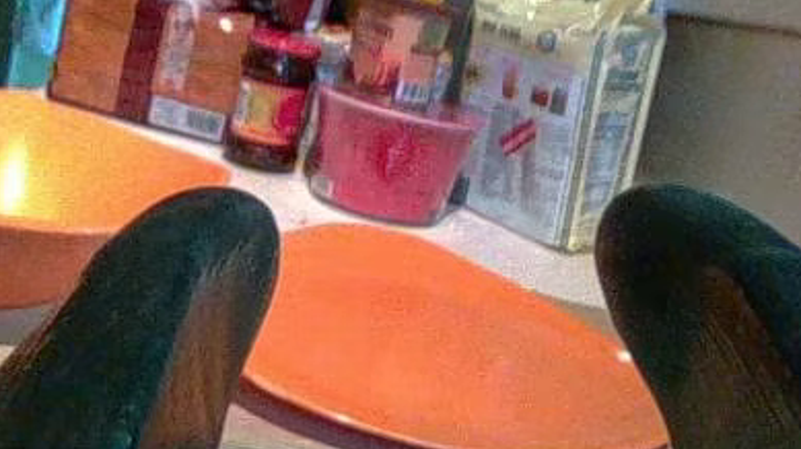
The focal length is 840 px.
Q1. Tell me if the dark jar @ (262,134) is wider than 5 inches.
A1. no

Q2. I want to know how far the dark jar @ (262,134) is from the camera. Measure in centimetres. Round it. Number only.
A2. 64

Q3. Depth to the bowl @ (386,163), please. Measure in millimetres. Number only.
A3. 586

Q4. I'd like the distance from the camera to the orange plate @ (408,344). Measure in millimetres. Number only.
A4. 383

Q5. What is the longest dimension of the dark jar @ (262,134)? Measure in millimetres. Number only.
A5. 106

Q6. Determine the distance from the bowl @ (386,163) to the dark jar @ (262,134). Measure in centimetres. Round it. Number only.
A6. 11

